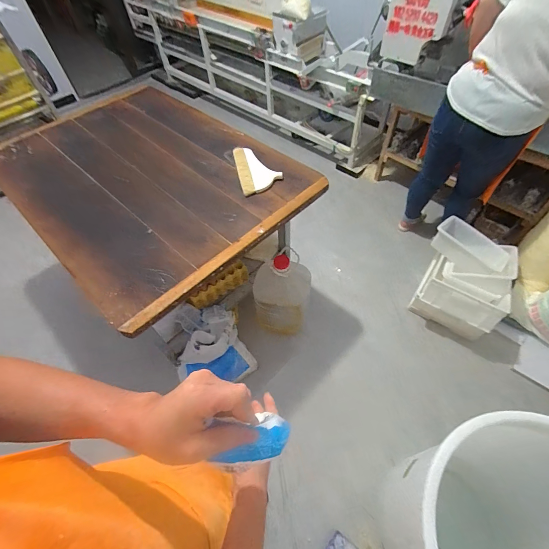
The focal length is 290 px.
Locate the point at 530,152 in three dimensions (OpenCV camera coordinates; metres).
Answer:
(1.319, -0.623, 1.508)

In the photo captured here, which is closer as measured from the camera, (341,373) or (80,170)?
(80,170)

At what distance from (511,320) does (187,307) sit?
1765mm

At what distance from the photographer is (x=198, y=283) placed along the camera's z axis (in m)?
0.890

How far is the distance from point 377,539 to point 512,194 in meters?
1.995

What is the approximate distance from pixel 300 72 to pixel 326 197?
98.5 centimetres

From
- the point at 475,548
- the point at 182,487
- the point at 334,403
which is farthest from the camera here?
the point at 334,403

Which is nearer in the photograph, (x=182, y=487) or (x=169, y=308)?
(x=182, y=487)

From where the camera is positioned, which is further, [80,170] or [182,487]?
[80,170]

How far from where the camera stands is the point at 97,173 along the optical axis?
1.333 m

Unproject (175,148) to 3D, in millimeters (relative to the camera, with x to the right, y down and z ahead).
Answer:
(-431, -545, 1325)

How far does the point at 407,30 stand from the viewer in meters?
1.607

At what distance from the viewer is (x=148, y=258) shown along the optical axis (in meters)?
0.957

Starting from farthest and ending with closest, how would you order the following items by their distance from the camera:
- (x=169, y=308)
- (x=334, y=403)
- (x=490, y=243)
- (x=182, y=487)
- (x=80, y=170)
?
1. (x=490, y=243)
2. (x=334, y=403)
3. (x=80, y=170)
4. (x=169, y=308)
5. (x=182, y=487)

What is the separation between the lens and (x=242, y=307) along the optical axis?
156.4 centimetres

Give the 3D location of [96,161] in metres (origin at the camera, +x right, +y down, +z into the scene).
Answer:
(-0.780, -0.491, 1.334)

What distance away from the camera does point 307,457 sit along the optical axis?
1.327 m

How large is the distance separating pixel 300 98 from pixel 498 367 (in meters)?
2.418

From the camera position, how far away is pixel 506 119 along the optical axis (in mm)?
1198

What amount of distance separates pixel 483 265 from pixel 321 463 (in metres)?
1.256

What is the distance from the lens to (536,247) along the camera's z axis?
5.053 ft

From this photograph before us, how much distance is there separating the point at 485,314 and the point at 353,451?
0.874 metres

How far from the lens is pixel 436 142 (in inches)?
63.39
